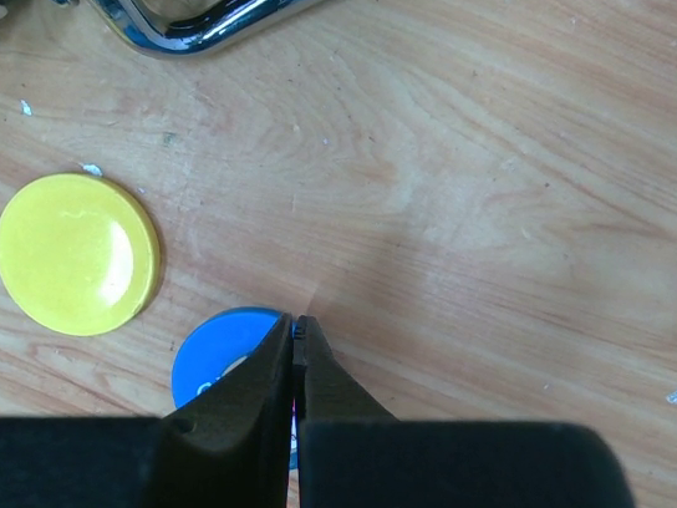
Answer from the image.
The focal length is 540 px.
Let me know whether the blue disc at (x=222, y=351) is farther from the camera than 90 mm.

Yes.

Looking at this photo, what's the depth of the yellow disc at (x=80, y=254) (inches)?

6.2

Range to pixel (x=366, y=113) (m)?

0.151

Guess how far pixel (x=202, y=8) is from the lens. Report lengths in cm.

14.7

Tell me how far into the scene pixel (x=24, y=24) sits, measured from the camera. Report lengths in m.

0.150

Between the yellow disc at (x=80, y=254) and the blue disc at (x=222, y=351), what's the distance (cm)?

5.1

